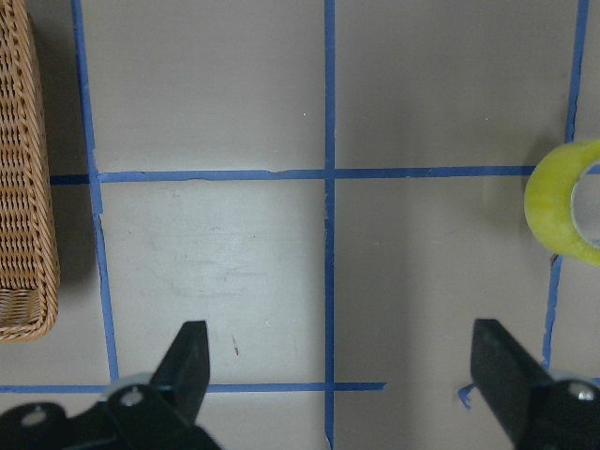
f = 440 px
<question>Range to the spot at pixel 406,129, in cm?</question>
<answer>43.6 cm</answer>
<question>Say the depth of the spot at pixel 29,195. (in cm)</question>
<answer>38.5 cm</answer>
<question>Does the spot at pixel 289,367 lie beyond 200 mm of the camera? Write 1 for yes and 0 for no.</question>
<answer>1</answer>
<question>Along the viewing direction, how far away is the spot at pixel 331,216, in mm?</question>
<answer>453 mm</answer>
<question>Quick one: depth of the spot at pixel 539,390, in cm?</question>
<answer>10.6 cm</answer>
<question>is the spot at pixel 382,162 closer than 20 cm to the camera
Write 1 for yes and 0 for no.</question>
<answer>0</answer>
